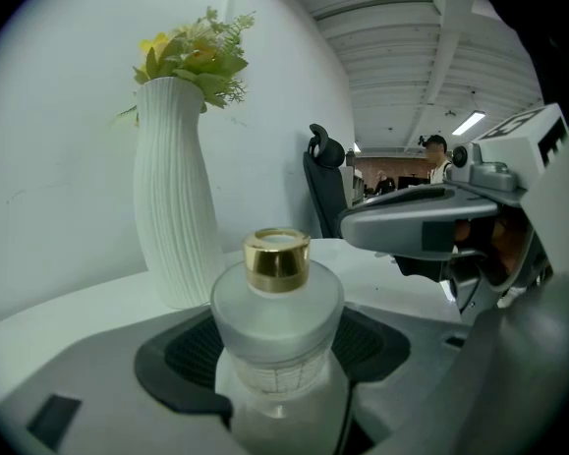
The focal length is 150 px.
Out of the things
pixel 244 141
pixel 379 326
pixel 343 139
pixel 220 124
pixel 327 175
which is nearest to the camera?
pixel 379 326

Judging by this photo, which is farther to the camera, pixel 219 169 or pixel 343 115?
pixel 343 115

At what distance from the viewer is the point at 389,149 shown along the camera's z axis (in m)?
4.030

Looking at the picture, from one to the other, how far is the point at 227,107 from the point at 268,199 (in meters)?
0.310

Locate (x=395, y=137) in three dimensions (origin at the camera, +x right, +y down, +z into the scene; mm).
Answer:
(3219, -2630, 3367)

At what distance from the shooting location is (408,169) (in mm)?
3972

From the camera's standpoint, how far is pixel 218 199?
0.352 m

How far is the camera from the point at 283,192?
565 millimetres

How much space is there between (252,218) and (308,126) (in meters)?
0.582

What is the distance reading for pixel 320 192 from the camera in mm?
554

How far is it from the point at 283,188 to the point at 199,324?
1.795 ft

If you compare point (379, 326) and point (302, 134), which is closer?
point (379, 326)

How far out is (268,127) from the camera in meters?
0.471

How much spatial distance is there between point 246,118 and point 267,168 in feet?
0.581

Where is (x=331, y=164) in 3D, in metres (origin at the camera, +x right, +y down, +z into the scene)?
(0.233, -0.311, 0.687)

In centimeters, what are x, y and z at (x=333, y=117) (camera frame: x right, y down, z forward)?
(37.0, -82.2, 94.0)

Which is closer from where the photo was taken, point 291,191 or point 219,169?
point 219,169

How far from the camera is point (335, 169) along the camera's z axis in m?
0.745

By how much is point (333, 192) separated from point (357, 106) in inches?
117.89

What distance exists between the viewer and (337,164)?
725mm

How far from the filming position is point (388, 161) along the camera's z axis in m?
4.178

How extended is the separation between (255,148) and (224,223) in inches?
10.18

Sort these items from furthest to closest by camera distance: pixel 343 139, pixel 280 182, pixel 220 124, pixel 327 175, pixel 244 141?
pixel 343 139 > pixel 327 175 > pixel 280 182 > pixel 244 141 > pixel 220 124
